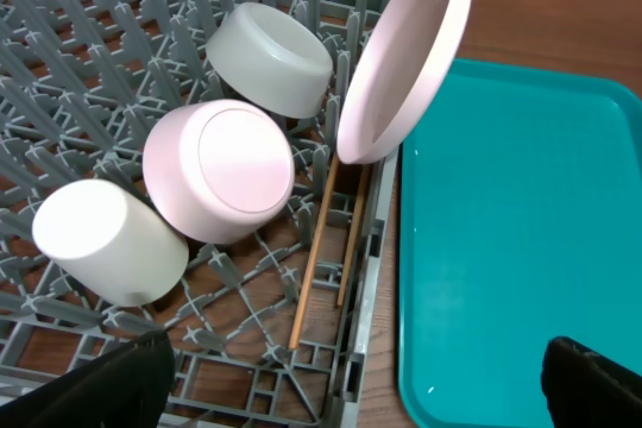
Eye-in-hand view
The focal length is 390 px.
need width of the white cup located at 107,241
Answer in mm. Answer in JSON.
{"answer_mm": 65}
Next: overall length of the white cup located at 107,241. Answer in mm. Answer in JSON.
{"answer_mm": 103}
